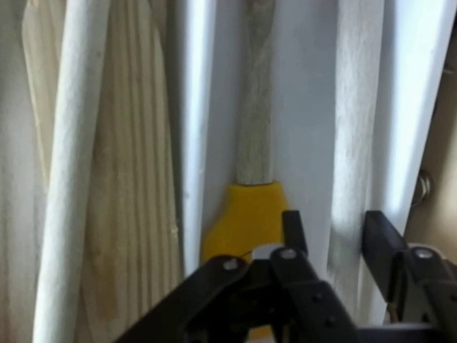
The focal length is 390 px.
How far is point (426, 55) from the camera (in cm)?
15.9
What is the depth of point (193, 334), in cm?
9.4
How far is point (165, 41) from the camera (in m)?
0.137
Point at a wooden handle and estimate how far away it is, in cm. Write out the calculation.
Location: (353, 144)
Endpoints: (333, 159), (371, 161)
Span in pixels = √((371 − 333)² + (161 − 159)²) = 38 px
Physical span ≈ 1.6 cm
Depth = focal length × physical span ÷ span in pixels = 390 × 1.6 ÷ 38 = 16.4 cm
